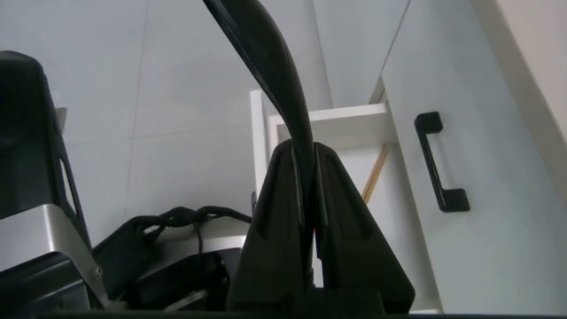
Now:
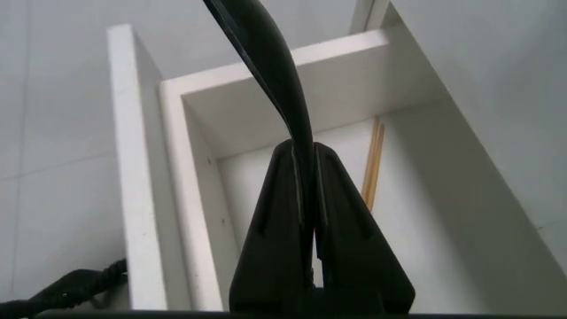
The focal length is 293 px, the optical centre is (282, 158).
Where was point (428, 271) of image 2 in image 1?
[392, 239]
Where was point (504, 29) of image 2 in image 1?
[414, 136]
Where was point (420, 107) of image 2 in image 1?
hidden
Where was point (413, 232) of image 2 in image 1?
[389, 216]
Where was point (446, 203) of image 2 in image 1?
[414, 203]
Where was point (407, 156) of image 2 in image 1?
[397, 171]
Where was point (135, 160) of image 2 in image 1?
[260, 160]
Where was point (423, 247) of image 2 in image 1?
[393, 226]
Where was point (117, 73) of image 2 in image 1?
[253, 118]
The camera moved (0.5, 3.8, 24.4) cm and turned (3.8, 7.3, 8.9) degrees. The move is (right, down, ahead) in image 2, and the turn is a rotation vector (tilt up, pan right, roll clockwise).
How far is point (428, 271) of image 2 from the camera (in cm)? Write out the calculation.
In image 1: (392, 239)
Lens distortion: small
Without the rotation = (392, 239) rotated by (-3.8, -7.3, -8.9) degrees = (365, 242)
Shift in x = 365 - 428 = -63 px
Pixels from centre = 365 - 282 = 83 px
Depth = (focal length * move right - pixels from centre * move ahead) / shift = (293 * 0.5 - 83 * 24.4) / (-63) = (146.5 - 2025.2) / (-63) = -1878.7 / (-63) = 29.8 cm
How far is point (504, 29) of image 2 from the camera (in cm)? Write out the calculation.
In image 1: (414, 136)
Lens distortion: small
Without the rotation = (414, 136) rotated by (-3.8, -7.3, -8.9) degrees = (368, 140)
Shift in x = 368 - 504 = -136 px
Pixels from centre = 368 - 282 = 86 px
Depth = (focal length * move right - pixels from centre * move ahead) / shift = (293 * 0.5 - 86 * 24.4) / (-136) = (146.5 - 2098.4) / (-136) = -1951.9 / (-136) = 14.4 cm
